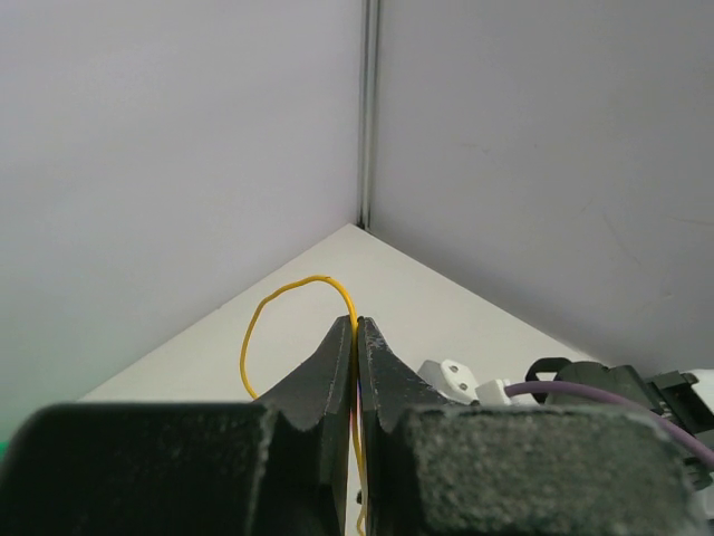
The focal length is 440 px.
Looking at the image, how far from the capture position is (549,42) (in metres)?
0.656

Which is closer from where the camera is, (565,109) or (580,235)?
(565,109)

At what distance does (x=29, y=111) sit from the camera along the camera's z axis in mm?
497

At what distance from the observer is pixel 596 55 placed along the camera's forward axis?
625 mm

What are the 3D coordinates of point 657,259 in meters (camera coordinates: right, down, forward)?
(0.489, -0.025, 0.711)

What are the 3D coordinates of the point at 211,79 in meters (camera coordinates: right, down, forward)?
(-0.220, -0.290, 0.646)

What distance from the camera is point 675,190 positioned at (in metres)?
0.645

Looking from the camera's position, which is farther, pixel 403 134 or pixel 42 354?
pixel 403 134

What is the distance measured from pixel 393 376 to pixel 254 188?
30.52 inches

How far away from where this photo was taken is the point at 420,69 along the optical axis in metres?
0.822

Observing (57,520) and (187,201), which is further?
(187,201)

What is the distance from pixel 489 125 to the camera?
787 millimetres

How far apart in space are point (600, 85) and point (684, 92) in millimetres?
105

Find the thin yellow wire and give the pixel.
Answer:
(291, 286)

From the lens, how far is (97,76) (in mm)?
531

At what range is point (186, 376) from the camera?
77.9cm

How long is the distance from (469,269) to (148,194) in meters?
0.666

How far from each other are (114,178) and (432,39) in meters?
0.576
